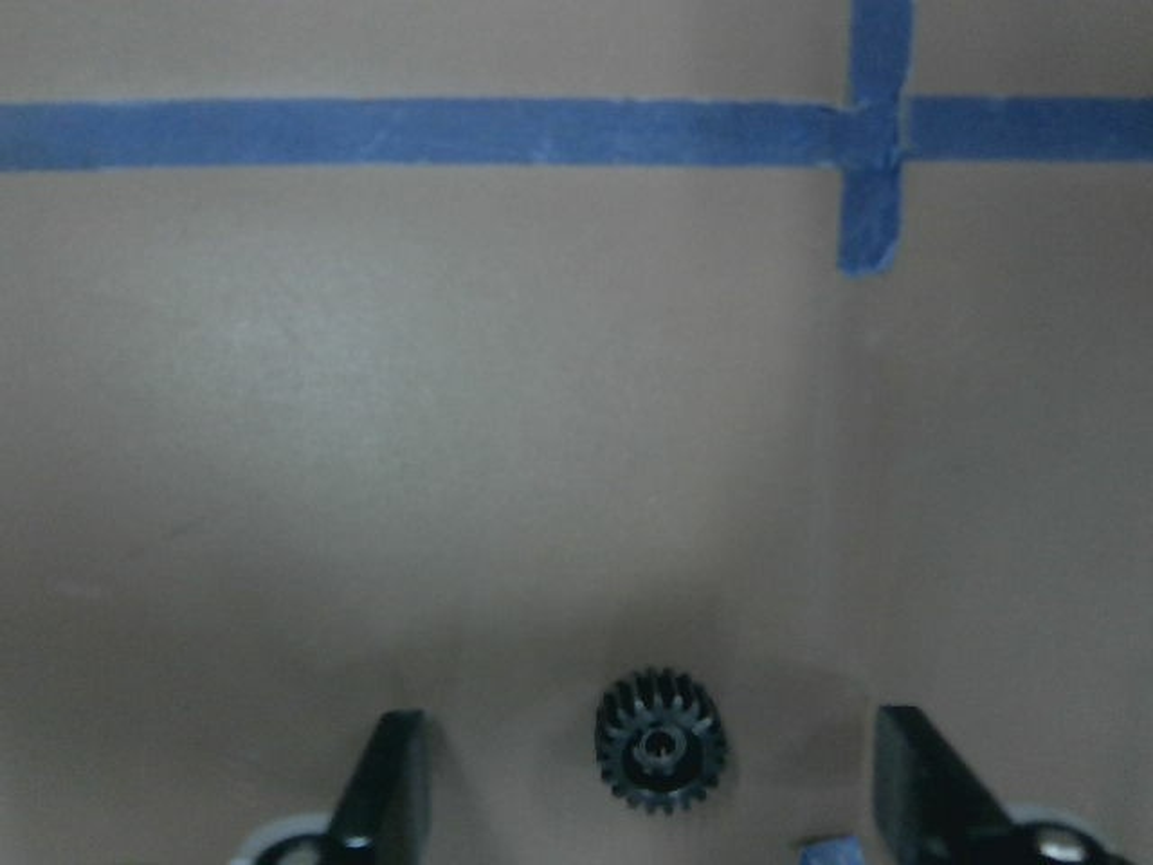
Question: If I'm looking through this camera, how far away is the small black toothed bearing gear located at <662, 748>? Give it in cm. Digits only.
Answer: 14.4

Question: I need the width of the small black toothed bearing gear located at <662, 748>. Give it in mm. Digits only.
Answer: 22

